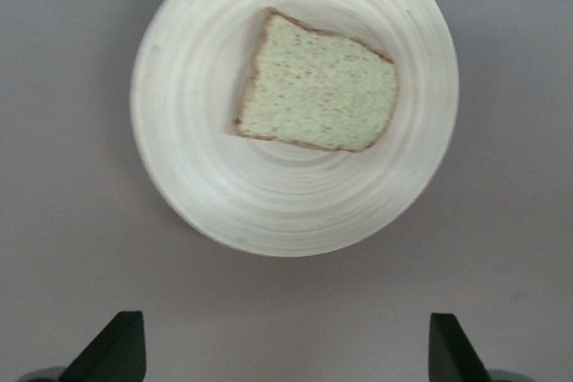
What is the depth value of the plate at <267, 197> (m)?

0.485

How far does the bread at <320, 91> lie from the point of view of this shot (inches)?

17.7

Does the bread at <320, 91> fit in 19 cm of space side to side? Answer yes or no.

Yes

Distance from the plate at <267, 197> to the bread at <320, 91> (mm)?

119

